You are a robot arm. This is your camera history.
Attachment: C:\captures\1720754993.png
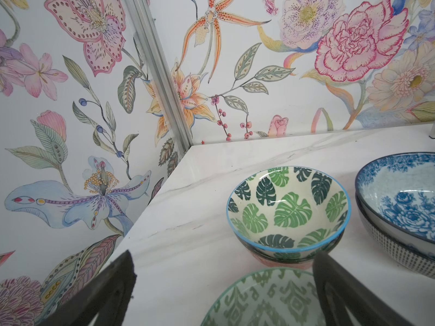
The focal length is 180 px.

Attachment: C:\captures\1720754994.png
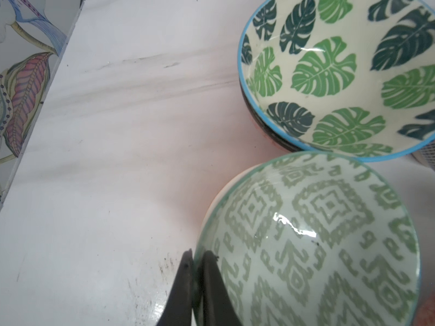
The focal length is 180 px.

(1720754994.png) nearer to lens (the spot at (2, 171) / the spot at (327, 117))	The spot at (327, 117).
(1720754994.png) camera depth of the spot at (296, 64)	6.3 inches.
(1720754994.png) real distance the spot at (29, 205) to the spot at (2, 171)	3.9 inches.
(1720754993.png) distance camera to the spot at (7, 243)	8.9 inches.
